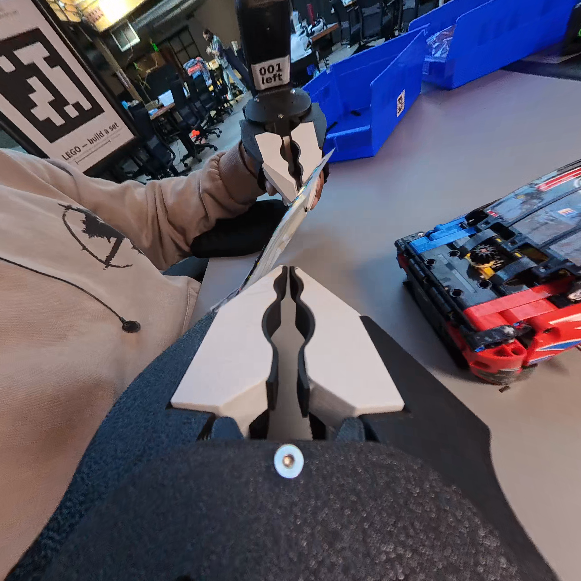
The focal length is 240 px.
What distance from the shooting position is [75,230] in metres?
0.282

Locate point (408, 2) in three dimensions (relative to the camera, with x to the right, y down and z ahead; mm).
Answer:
(1190, -2905, 2462)

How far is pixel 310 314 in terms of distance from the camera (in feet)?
0.316

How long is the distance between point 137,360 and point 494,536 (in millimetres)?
277

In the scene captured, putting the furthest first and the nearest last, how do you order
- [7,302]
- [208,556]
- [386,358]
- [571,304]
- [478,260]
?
[7,302]
[478,260]
[571,304]
[386,358]
[208,556]

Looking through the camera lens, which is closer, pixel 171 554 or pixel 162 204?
pixel 171 554

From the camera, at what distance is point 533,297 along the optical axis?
13.4cm

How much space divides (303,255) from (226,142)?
495.3cm

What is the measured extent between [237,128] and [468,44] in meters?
5.198

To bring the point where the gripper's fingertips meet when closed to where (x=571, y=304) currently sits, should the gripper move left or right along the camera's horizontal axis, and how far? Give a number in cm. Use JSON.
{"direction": "right", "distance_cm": 14.6}

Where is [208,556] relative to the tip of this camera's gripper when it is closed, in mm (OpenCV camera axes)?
(-13, 56, -114)

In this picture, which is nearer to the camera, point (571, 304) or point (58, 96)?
point (571, 304)

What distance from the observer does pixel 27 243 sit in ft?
0.767

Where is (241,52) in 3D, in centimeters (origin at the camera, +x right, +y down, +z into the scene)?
(-87.7, -421.2, 432.0)

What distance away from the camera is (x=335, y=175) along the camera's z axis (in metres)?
0.428

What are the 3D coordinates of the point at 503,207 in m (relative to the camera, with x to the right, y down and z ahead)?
(0.143, -0.056, 0.164)

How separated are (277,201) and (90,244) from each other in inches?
10.46

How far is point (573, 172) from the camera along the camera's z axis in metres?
0.151

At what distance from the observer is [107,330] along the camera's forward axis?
9.48 inches

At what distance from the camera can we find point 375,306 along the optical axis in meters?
0.225

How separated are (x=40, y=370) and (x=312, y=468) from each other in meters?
0.245

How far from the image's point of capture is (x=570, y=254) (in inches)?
5.05

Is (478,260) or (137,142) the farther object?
(137,142)

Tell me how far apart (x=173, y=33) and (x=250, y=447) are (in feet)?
25.019

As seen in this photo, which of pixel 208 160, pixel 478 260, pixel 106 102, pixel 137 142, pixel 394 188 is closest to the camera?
pixel 478 260

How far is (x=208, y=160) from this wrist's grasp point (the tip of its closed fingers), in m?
0.326

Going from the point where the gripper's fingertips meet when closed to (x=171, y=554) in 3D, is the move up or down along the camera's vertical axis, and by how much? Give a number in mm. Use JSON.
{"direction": "down", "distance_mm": 56}
